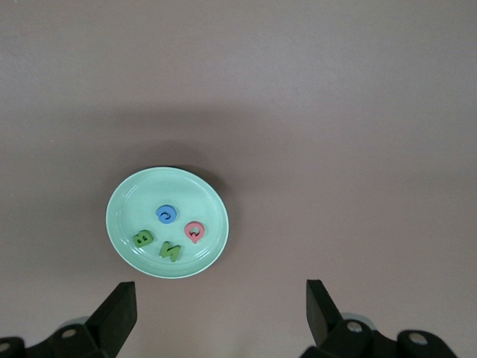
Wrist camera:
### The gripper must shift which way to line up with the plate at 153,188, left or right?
Left

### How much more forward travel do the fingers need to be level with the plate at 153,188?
Approximately 31.0 cm

